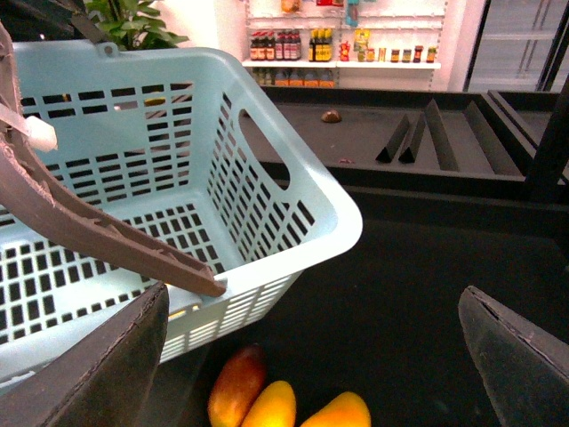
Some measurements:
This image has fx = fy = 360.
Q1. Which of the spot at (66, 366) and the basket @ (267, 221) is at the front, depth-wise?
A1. spot at (66, 366)

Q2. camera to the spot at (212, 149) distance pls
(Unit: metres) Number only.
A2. 0.459

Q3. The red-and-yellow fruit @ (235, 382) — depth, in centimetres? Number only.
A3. 44.2

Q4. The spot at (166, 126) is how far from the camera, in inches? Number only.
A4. 16.9

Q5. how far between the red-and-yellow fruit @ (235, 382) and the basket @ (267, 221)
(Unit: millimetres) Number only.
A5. 215

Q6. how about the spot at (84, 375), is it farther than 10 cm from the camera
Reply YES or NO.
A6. NO.

